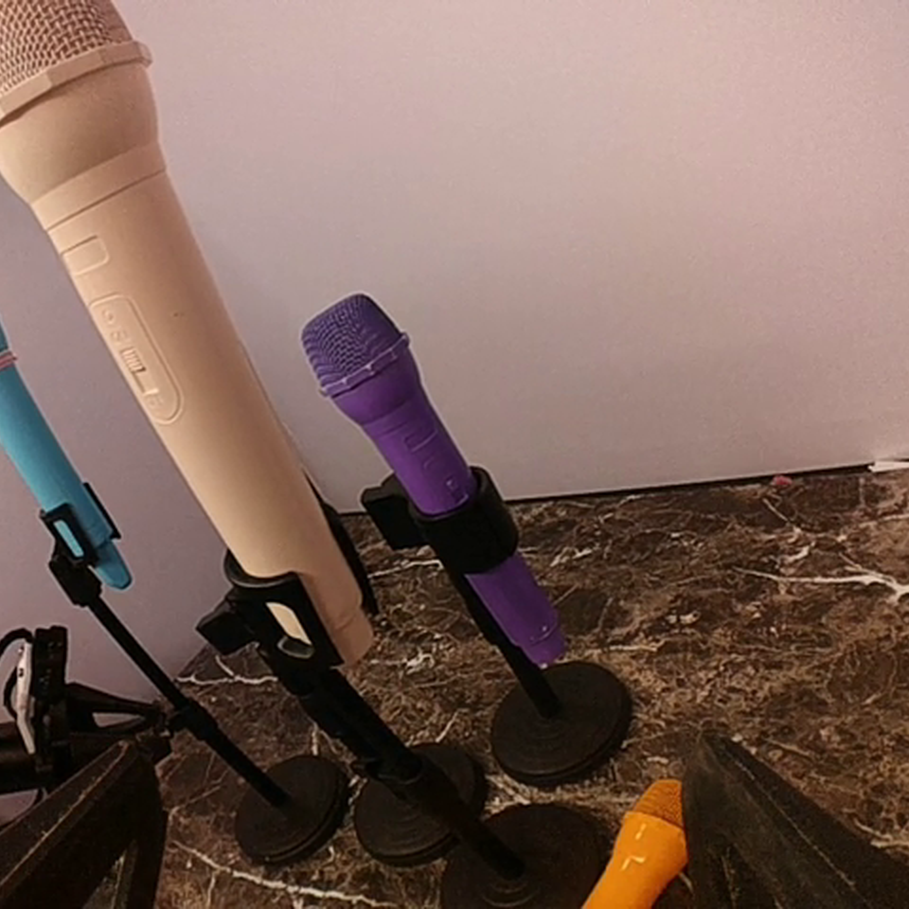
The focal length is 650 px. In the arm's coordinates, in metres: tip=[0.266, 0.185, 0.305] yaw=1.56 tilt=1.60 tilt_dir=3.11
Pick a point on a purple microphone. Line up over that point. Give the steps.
Purple microphone: at (356, 351)
Spot straight below the gripper: below the image
Gap right in the image ≈ -0.021 m
Gap up in the image ≈ 0.221 m
Image right, in the arm's axes = (cos(yaw), sin(yaw)) = (cos(1.56), sin(1.56)) = (0.011, 1.000)
Image up, in the arm's axes = (-sin(yaw), cos(yaw)) = (-1.000, 0.011)
Move = gap right × image right + gap up × image up = -0.021 × (0.011, 1.000) + 0.221 × (-1.000, 0.011) = (-0.221, -0.019) m
Goal = tip + move = (0.266, 0.185) + (-0.221, -0.019) = (0.045, 0.166) m
Length of the move = √((-0.221)² + (-0.019)²) = 0.222 m
Lined up already (within 0.02 m)? 0.222 ≥ 0.02, so no
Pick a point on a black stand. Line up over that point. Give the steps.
Black stand: at (559, 728)
Spot straight below the gripper: below the image
Gap right in the image ≈ -0.036 m
Gap up in the image ≈ 0.254 m
Image right, in the arm's axes = (cos(yaw), sin(yaw)) = (cos(1.56), sin(1.56)) = (0.011, 1.000)
Image up, in the arm's axes = (-sin(yaw), cos(yaw)) = (-1.000, 0.011)
Move = gap right × image right + gap up × image up = -0.036 × (0.011, 1.000) + 0.254 × (-1.000, 0.011) = (-0.254, -0.033) m
Goal = tip + move = (0.266, 0.185) + (-0.254, -0.033) = (0.012, 0.152) m
Length of the move = √((-0.254)² + (-0.033)²) = 0.256 m
Lined up already (within 0.02 m)? 0.256 ≥ 0.02, so no
